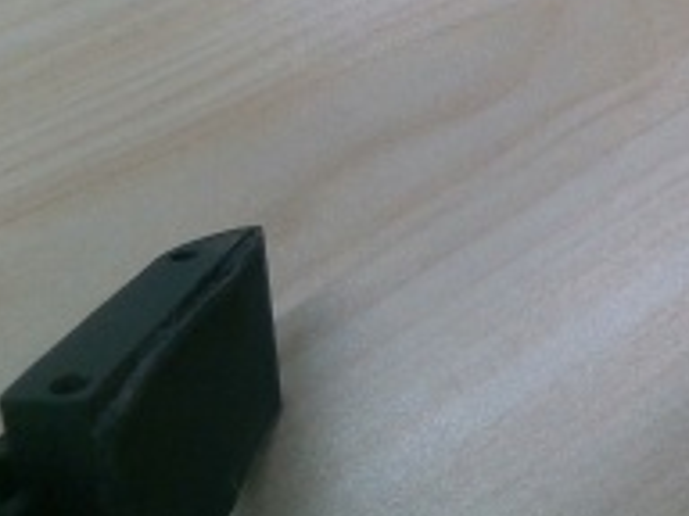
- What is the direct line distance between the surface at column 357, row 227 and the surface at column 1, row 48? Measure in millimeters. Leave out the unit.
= 73
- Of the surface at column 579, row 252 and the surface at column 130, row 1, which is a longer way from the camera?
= surface at column 130, row 1
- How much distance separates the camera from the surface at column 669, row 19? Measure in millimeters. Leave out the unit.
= 125
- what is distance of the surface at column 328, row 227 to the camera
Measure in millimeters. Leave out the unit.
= 118
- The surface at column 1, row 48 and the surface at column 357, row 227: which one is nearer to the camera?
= surface at column 357, row 227
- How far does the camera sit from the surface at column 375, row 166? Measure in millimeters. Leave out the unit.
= 121
